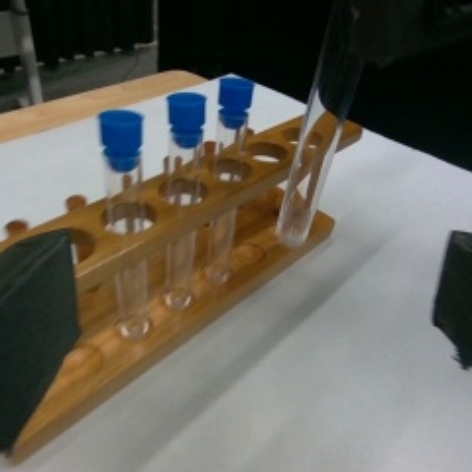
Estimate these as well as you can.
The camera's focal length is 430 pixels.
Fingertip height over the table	12 cm.
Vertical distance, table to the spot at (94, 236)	9 cm.
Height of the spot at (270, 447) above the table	0 cm.
